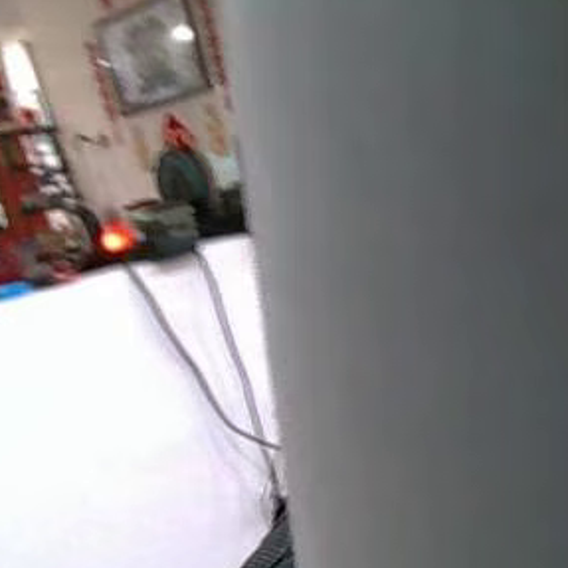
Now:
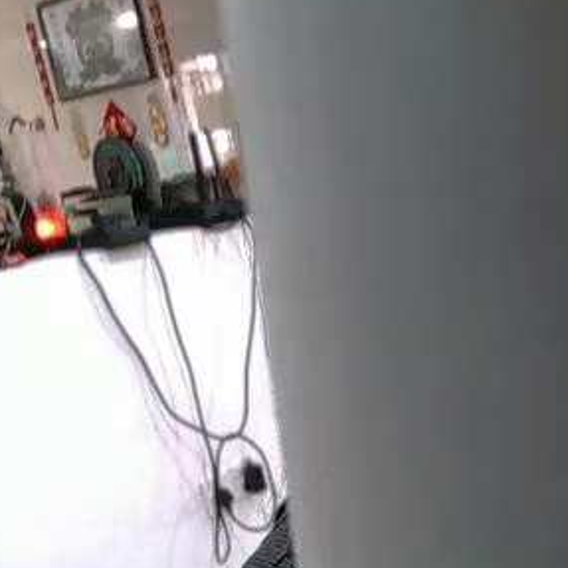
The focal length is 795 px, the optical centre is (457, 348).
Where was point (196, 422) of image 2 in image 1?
[253, 431]
